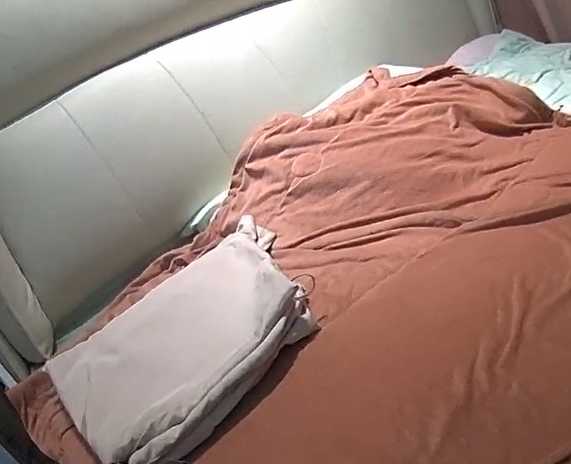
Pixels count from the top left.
Q: For the spot at pixel x=2, y=157 and the spot at pixel x=316, y=71, whose distance to the camera is larger?
[A] the spot at pixel x=2, y=157
[B] the spot at pixel x=316, y=71
A: [B] the spot at pixel x=316, y=71
Q: How far away from the viewer does the spot at pixel x=273, y=216 sit?
[A] 89.4 centimetres
[B] 186.8 centimetres
A: [A] 89.4 centimetres
Q: How far is the spot at pixel x=132, y=136 from me, looking through this camera?
[A] 101.3 centimetres
[B] 180.4 centimetres
A: [A] 101.3 centimetres
Q: How far do you reckon the spot at pixel x=132, y=136 is from the spot at pixel x=143, y=92?
[A] 1.6 centimetres
[B] 9.3 centimetres
[C] 5.2 centimetres
[D] 2.9 centimetres
A: [B] 9.3 centimetres
Q: What's the distance to the spot at pixel x=170, y=146 from the camera position?
[A] 241.4 centimetres
[B] 69.9 centimetres
[C] 159.7 centimetres
[D] 105.6 centimetres
A: [D] 105.6 centimetres
Q: Estimate depth: the spot at pixel x=80, y=279.
[A] 97.2 centimetres
[B] 63.9 centimetres
A: [A] 97.2 centimetres
